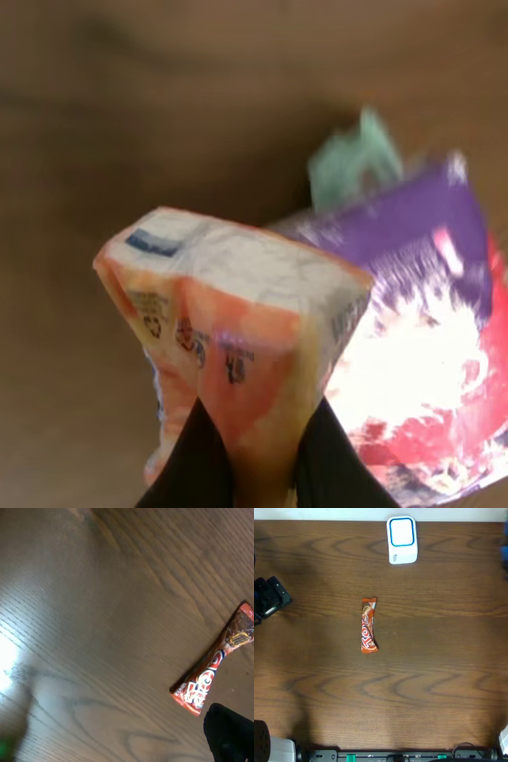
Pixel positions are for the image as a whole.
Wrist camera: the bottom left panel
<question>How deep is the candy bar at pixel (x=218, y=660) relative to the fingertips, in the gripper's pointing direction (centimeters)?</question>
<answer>21.3</answer>
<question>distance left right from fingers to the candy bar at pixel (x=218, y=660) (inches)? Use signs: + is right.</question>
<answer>7.1</answer>
